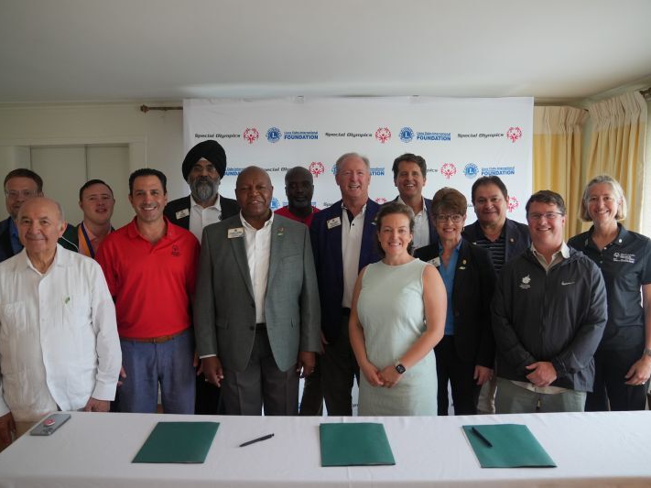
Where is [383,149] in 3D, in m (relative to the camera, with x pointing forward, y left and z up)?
(3.98, -0.55, 0.91)

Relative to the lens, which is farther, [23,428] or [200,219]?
[200,219]

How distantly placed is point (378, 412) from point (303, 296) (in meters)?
0.71

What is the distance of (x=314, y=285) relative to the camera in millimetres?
2283

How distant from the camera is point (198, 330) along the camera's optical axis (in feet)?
7.13

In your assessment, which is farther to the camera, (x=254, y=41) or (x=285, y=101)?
(x=285, y=101)

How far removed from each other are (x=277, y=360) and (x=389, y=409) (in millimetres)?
630

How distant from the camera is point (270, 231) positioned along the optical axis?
225 centimetres

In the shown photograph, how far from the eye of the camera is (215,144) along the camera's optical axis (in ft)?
10.1

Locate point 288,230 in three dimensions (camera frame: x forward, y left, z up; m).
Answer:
(2.26, 0.20, 0.08)

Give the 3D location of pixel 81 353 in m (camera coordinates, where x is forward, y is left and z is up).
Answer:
(1.82, 1.09, -0.49)

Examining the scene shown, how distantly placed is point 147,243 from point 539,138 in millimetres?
4004

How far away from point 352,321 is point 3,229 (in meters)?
2.23

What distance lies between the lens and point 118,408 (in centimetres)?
223

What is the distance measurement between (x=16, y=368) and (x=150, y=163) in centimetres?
289

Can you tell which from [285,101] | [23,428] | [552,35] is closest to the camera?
[23,428]

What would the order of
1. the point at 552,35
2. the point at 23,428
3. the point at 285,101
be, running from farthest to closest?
the point at 285,101 > the point at 552,35 > the point at 23,428

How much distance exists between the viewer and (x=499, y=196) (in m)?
2.41

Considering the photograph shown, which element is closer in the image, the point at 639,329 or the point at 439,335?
the point at 439,335

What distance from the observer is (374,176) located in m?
4.01

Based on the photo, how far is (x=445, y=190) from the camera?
2263 mm

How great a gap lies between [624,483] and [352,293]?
1.47 m

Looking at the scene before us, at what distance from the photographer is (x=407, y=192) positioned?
270 cm
